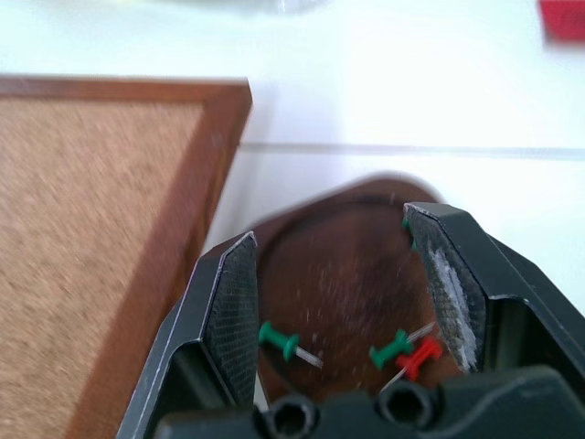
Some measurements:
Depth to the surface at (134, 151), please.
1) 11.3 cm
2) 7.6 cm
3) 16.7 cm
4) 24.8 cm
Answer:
3
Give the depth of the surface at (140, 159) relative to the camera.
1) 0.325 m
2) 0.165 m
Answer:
2
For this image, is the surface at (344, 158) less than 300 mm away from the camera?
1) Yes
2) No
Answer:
1
